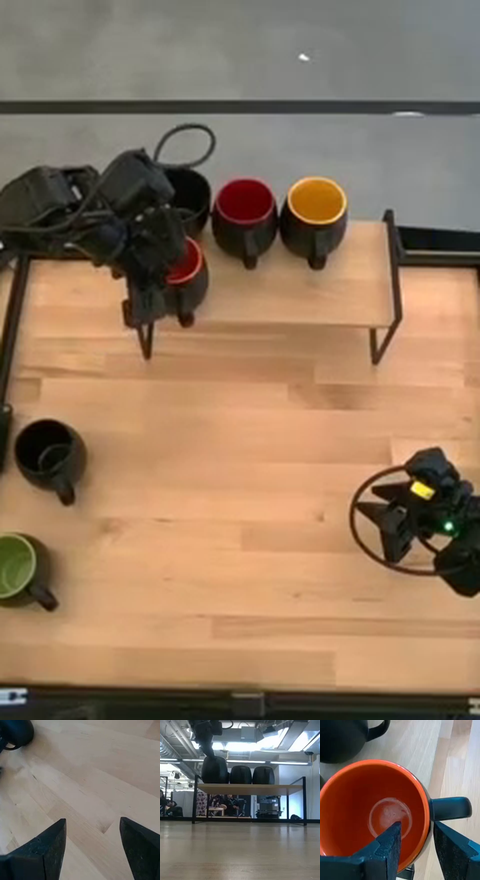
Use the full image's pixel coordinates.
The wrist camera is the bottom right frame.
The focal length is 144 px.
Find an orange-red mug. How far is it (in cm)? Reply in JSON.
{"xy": [367, 809], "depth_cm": 15.0}
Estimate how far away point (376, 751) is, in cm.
22.2
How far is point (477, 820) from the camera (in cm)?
34.0
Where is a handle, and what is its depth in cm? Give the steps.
Pixel: (451, 807)
Endpoints: (449, 797), (451, 819)
Apparent size = √((451 − 449)² + (819 − 797)²) = 22 px
Physical size ≈ 1.8 cm
Distance from the camera = focal length × physical size / apparent size = 144 × 1.8 / 22 = 11.8 cm
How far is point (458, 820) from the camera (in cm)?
34.2
